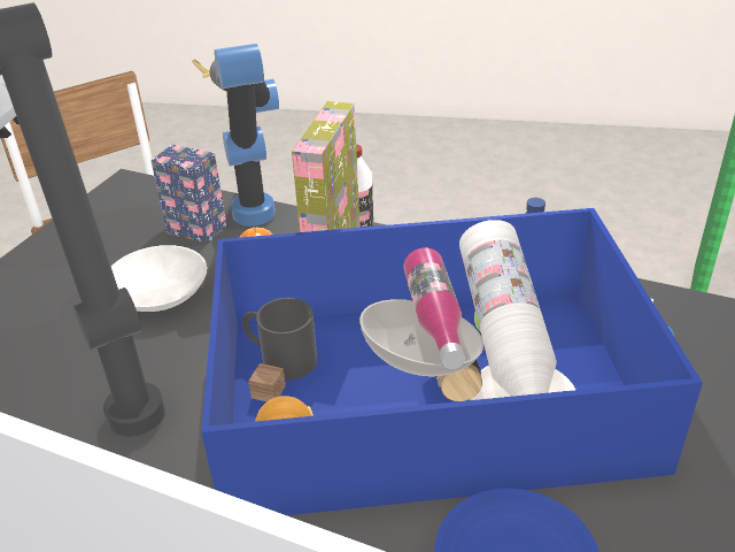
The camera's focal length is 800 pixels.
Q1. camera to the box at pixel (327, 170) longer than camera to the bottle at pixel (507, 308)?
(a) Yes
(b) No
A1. a

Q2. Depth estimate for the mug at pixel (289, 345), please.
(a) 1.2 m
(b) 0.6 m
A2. a

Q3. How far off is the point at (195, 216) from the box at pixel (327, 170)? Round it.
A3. 0.4 m

